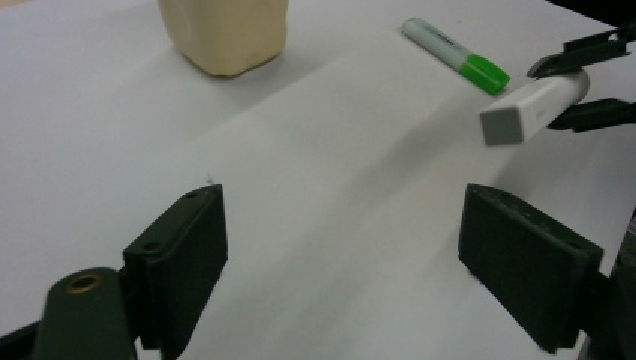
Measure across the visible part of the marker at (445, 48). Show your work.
Actual size: about 12.1 cm
Edges: (404, 21), (503, 86)
Size in pixels = sqrt((503 - 404)^2 + (86 - 21)^2) = 118 px
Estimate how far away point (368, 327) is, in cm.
16.7
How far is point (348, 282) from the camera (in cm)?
18.1
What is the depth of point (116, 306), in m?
0.055
